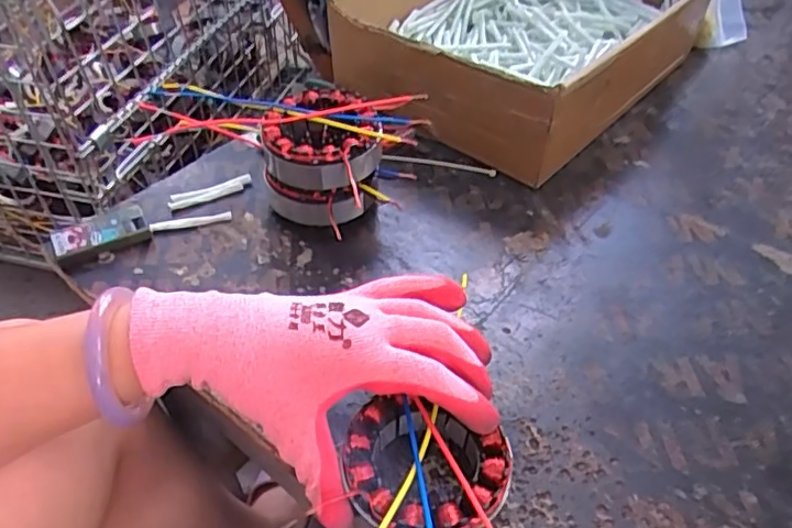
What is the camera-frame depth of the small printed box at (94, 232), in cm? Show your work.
Edges: (52, 252), (147, 222)
Physical size across the view ~ 7.5 cm
Apparent size = sqrt((147 - 52)**2 + (252 - 222)**2) = 100 px
Focal length ~ 620 px
Depth = focal length * physical size / apparent size = 620 * 7.5 / 100 = 46.5 cm
